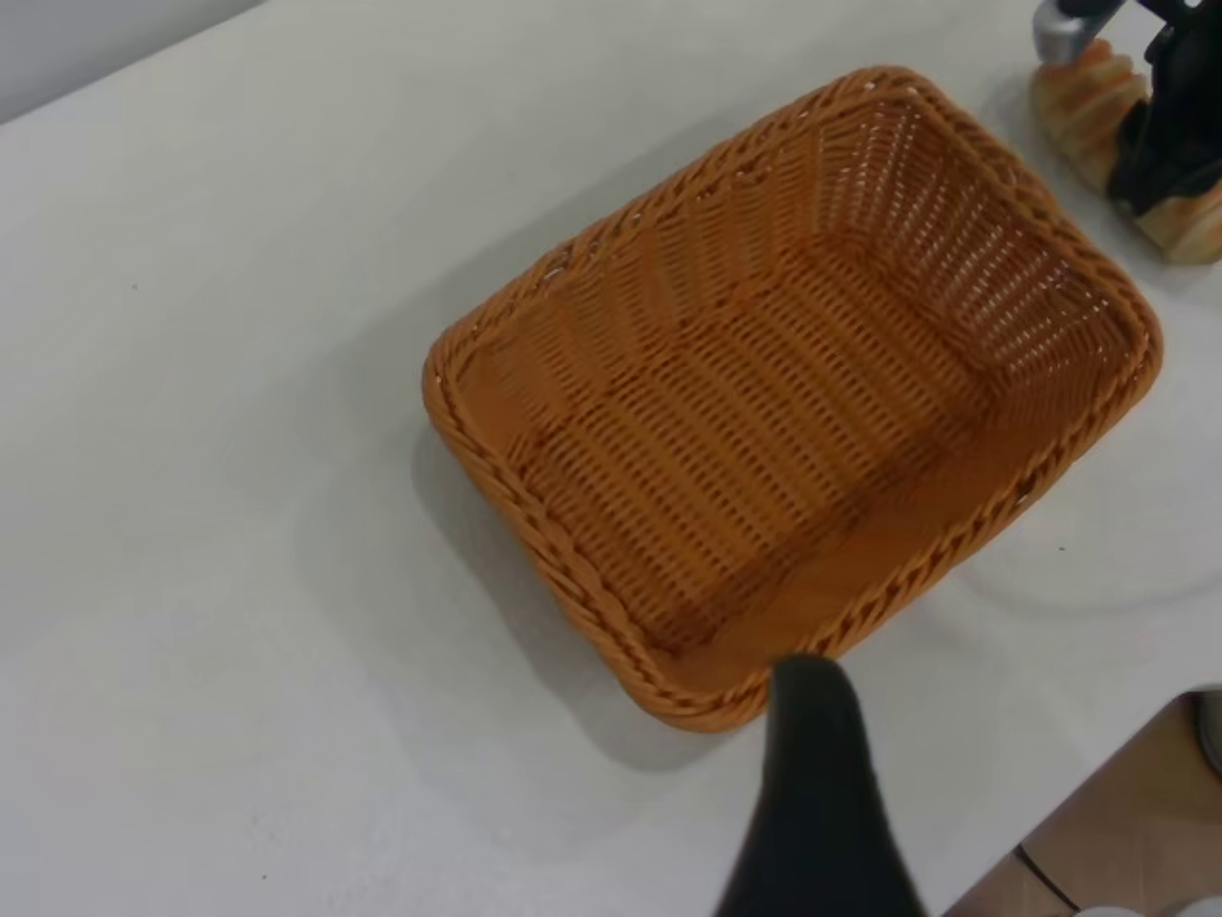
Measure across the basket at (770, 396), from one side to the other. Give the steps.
True size ≈ 19.6 cm
Opposite edges: (659, 185), (940, 576)
Size in the image = √((940 - 659)² + (576 - 185)²) = 481 px
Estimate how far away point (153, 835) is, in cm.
45.1
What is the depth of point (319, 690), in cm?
48.1
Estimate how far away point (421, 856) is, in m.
0.456
